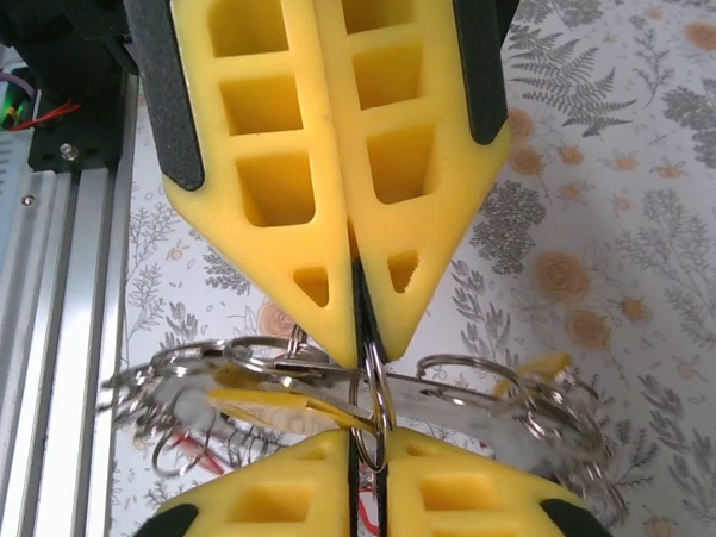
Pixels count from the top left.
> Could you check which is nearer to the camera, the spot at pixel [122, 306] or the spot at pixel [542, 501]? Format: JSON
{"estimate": "spot at pixel [542, 501]"}
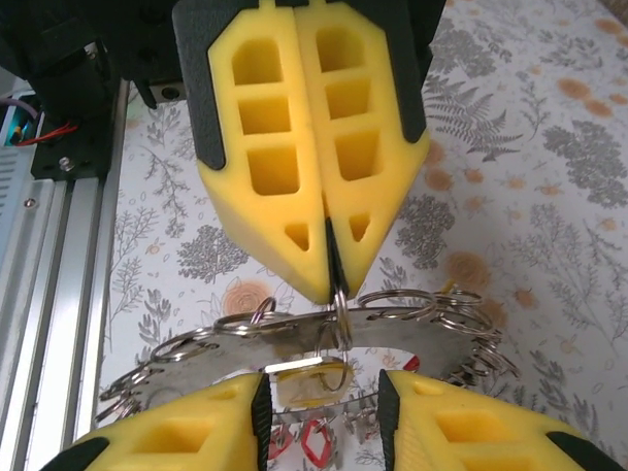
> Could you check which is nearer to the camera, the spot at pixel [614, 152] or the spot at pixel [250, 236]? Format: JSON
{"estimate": "spot at pixel [250, 236]"}
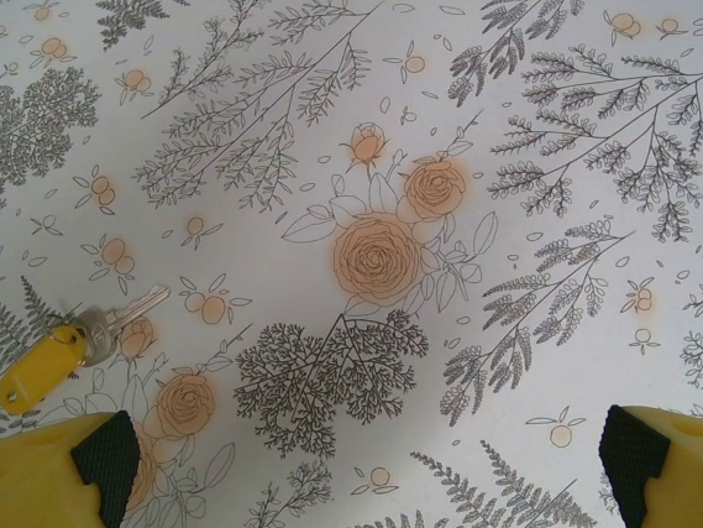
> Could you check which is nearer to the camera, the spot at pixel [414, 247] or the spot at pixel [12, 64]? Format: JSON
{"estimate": "spot at pixel [414, 247]"}
